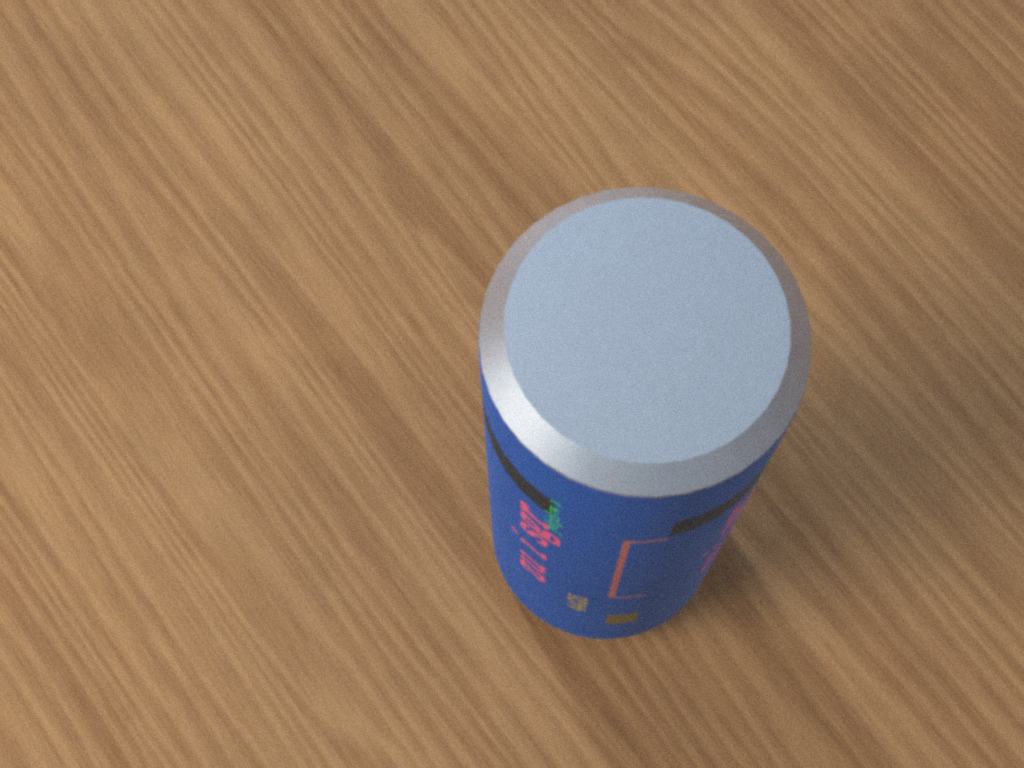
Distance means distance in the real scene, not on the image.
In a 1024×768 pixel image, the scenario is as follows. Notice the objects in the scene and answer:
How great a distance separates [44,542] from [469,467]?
0.344 feet

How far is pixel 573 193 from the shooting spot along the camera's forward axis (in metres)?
0.385

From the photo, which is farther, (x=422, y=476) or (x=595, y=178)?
(x=595, y=178)

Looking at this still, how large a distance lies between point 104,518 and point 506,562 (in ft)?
0.340

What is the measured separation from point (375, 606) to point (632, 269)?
0.481 feet

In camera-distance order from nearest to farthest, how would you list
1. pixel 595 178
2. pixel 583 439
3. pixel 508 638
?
pixel 583 439
pixel 508 638
pixel 595 178

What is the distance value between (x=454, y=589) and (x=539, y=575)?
2.13 inches

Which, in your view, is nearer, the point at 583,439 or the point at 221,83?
the point at 583,439

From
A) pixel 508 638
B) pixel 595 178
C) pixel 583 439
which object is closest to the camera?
pixel 583 439

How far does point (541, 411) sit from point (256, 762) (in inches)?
6.06

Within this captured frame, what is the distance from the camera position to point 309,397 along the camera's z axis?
1.200ft

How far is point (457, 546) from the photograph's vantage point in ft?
1.157

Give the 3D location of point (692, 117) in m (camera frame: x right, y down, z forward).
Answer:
(0.049, -0.072, 0.393)

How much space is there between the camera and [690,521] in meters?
0.242

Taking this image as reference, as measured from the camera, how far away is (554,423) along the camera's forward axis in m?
0.222

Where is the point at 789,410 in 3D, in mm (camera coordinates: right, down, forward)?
(43, 4, 226)

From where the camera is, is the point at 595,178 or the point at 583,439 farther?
the point at 595,178

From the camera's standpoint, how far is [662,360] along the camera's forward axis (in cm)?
22.5

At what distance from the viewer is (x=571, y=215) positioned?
0.234 meters

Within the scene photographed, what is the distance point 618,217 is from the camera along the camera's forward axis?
9.21 inches

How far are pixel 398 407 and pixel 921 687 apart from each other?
0.468ft

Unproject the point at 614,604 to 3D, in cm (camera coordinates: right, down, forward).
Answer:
(2.1, 4.6, 30.1)

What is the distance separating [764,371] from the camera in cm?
22.5
